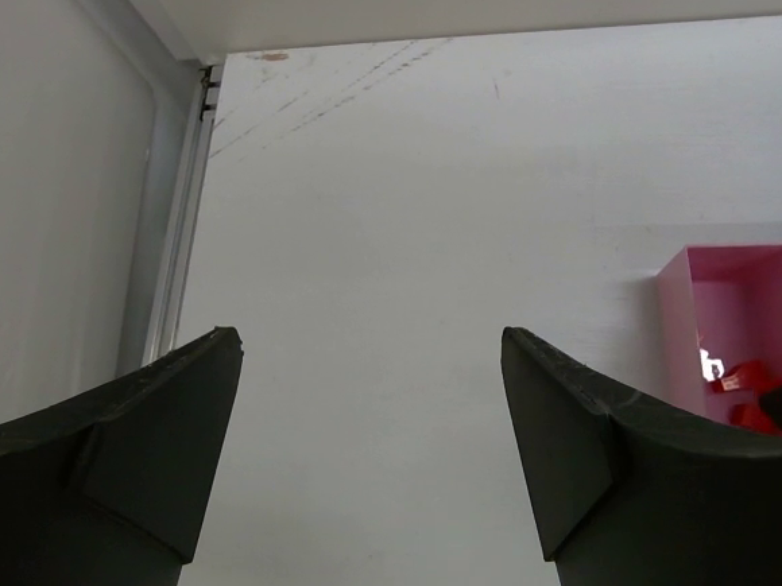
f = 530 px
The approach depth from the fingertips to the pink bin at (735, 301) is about 6.7 inches.
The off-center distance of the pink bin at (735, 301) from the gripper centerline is 11.3 inches to the right.
